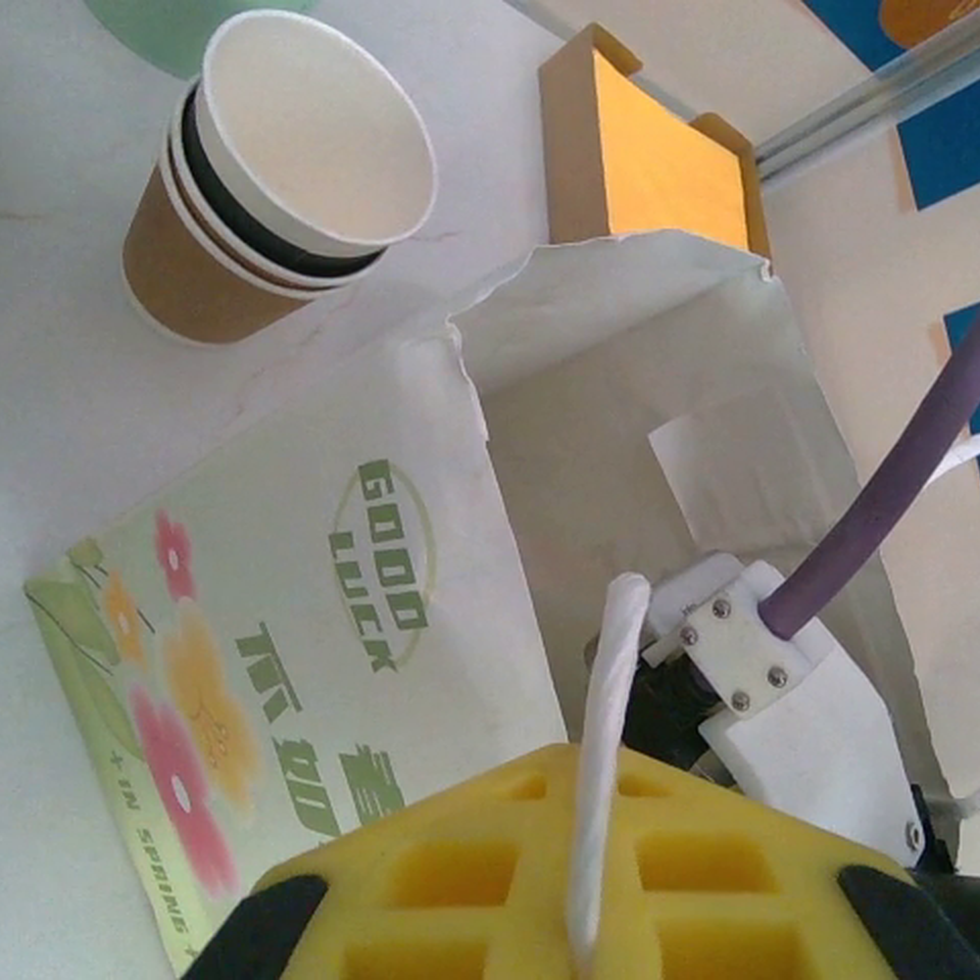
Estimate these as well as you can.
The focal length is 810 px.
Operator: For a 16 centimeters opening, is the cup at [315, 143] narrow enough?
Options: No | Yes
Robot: Yes
